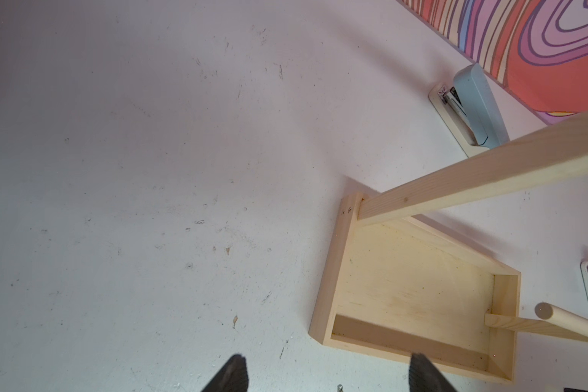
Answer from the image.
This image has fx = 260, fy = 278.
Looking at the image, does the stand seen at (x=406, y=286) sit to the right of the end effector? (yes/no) Yes
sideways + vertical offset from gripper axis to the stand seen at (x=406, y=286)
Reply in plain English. Aligning the claw with the stand seen at (x=406, y=286) in gripper coordinates takes 4.1 inches to the right and 5.1 inches down.
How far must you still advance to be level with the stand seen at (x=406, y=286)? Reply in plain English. The forward offset of the stand seen at (x=406, y=286) from the gripper's fingertips along the gripper's axis is 8.0 inches.
